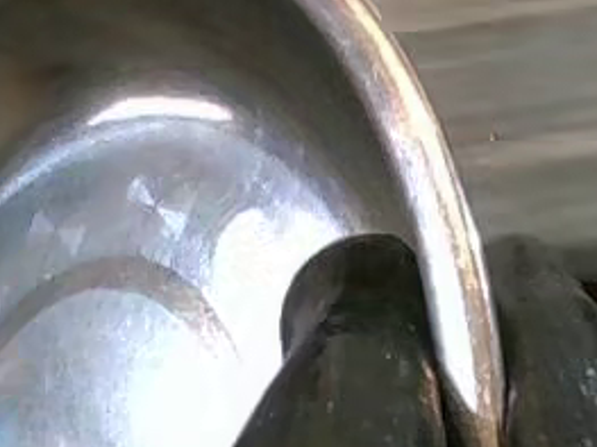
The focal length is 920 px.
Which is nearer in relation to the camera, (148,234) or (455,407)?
(455,407)

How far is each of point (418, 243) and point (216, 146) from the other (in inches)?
3.04

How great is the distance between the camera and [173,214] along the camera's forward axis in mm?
151

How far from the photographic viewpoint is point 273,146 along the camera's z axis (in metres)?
0.14

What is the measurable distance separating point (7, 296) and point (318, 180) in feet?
0.23

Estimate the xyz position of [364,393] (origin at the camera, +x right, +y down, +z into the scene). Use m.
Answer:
(0.005, 0.012, 0.066)

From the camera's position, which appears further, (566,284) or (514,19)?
(514,19)

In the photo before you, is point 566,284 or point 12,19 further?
point 12,19

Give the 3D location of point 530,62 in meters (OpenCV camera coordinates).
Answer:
(0.107, -0.074, 0.419)

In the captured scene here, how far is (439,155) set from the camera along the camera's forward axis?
7.9 cm

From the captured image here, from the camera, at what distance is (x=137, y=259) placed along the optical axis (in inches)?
6.04

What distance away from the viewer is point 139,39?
0.15m

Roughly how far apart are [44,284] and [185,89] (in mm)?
44

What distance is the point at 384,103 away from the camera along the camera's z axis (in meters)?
0.08

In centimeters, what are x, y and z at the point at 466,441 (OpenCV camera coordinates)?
(1.3, 1.6, 6.8)

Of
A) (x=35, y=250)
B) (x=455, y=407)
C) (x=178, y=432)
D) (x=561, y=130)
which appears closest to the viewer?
(x=455, y=407)

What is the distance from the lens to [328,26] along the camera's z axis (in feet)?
0.30

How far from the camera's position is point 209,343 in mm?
139

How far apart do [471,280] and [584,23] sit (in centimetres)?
41.8

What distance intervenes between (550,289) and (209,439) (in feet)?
0.23

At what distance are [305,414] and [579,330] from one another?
2.4cm

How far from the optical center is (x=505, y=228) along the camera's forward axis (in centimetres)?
29.8

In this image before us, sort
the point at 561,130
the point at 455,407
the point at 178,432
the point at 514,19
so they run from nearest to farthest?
the point at 455,407, the point at 178,432, the point at 561,130, the point at 514,19
